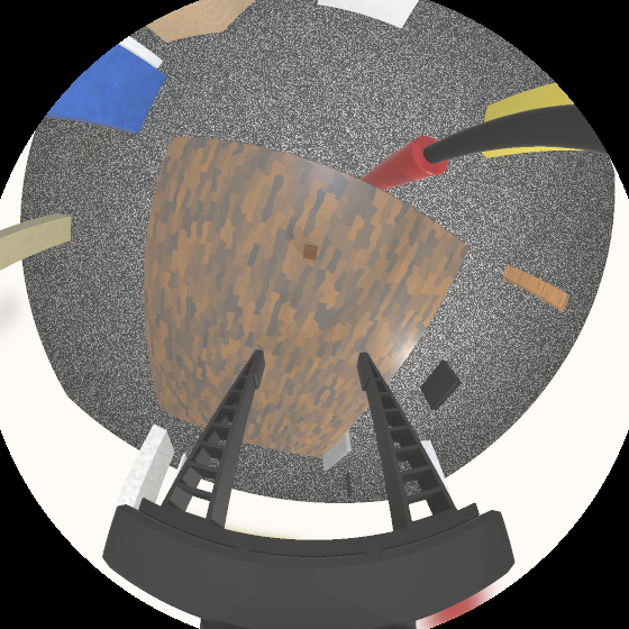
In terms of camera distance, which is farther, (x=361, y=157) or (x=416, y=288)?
(x=361, y=157)

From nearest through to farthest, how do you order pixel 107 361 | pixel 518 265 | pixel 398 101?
1. pixel 398 101
2. pixel 518 265
3. pixel 107 361

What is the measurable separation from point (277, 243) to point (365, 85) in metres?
1.099

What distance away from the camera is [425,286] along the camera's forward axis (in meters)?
0.433

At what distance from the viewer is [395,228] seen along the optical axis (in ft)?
1.236

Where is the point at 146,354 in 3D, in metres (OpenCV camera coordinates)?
(-1.380, 0.328, 1.301)

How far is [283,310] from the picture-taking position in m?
0.457

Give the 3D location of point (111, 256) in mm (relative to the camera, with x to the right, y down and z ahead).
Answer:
(-1437, -410, 935)

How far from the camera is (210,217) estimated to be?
0.360 metres

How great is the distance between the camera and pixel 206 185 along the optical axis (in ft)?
1.079

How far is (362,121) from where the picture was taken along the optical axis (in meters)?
0.689

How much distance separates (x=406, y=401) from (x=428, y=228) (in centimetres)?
155.7

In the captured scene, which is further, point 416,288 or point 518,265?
point 518,265

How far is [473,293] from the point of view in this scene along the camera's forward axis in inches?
43.16

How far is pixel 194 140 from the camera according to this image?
0.911 feet

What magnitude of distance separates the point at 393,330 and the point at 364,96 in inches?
45.24

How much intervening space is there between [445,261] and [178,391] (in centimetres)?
89.7
